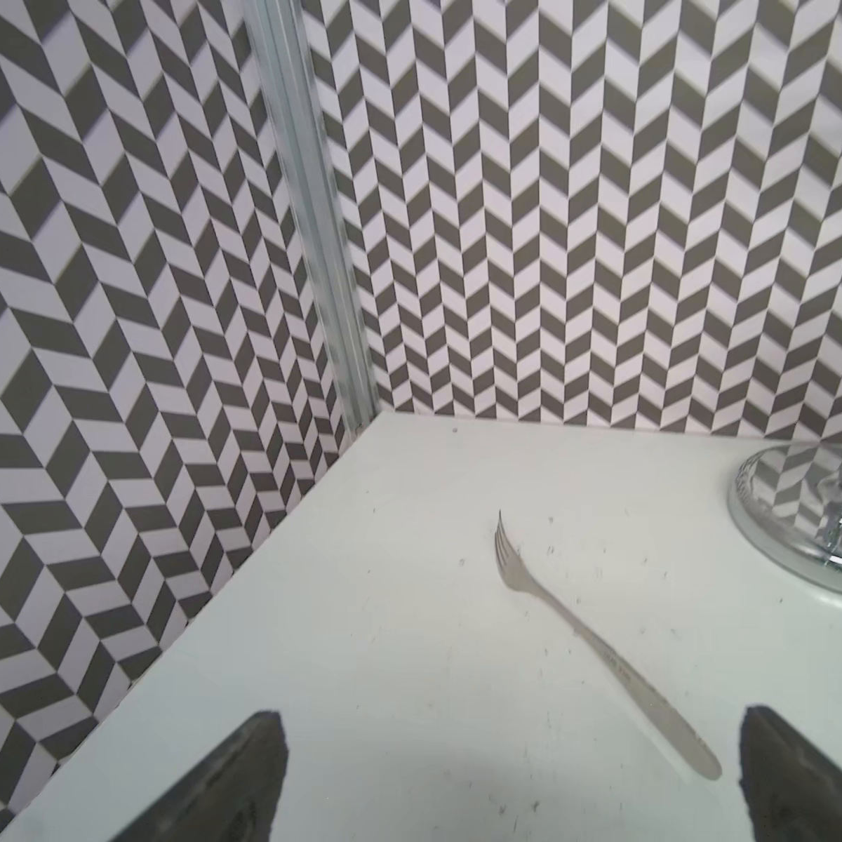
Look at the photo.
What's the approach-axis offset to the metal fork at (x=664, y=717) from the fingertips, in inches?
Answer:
3.4 inches.
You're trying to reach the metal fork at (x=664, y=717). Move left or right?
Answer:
Right.
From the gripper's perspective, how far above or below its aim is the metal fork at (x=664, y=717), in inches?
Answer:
4.9 inches down.
